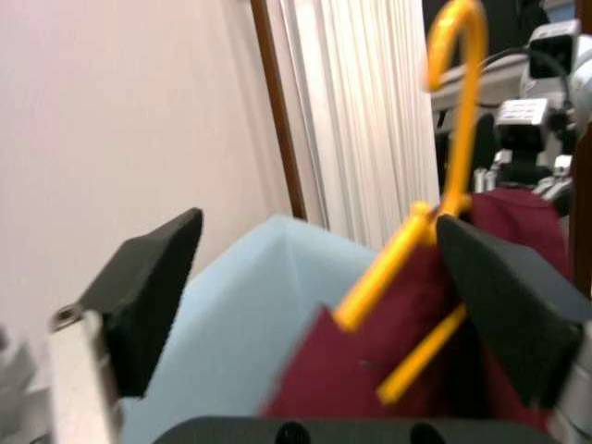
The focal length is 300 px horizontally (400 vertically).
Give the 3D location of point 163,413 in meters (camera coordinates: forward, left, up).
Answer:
(0.542, 0.235, -0.259)

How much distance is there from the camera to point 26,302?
488 millimetres

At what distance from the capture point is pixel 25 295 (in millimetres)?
489

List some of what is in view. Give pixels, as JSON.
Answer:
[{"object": "garment", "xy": [370, 371]}]

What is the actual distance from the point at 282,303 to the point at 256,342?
12.1 cm

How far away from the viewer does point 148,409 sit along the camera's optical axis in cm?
52.4

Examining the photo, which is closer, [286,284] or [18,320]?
[18,320]

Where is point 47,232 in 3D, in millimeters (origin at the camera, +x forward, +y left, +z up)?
(516, 425, -11)

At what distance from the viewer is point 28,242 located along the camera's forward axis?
1.625 ft

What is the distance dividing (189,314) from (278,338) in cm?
27.4

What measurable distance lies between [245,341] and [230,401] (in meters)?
0.102

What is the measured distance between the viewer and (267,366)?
2.526 feet

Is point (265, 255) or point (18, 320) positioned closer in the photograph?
point (18, 320)

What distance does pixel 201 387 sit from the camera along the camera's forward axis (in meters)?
0.605

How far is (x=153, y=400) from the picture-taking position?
53.1 cm

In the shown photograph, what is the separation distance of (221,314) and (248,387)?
0.157 meters

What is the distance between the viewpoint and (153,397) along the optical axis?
532 mm
